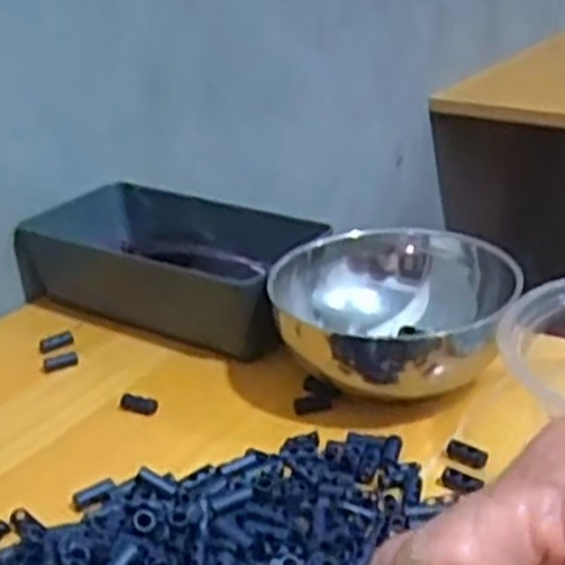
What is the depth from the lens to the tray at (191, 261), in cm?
55.8
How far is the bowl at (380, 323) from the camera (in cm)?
47.1
